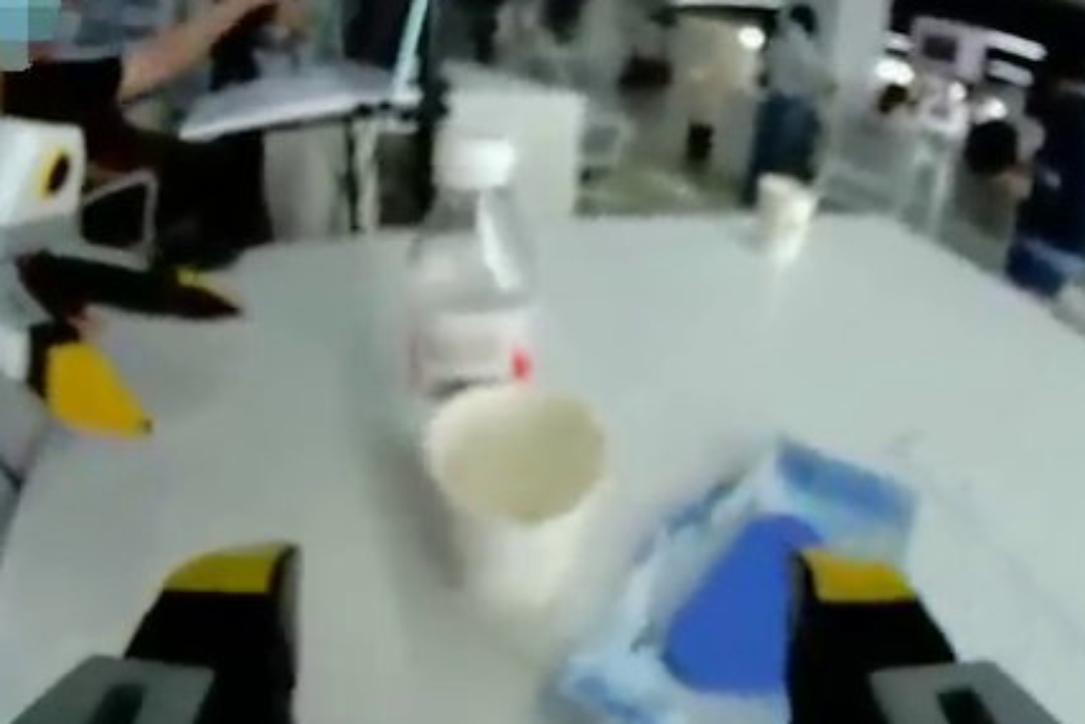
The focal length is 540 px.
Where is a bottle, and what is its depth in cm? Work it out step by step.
Location: (471, 280)
Edge pixels: (471, 135), (471, 384)
Size in pixels = 384 − 135 = 249 px
Real size ≈ 10.3 cm
Depth = focal length × real size ÷ size in pixels = 540 × 10.3 ÷ 249 = 22.3 cm
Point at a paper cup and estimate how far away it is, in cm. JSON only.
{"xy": [512, 448], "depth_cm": 23.1}
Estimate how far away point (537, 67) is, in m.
4.472
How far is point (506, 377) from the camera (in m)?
0.233
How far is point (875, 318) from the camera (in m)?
0.486
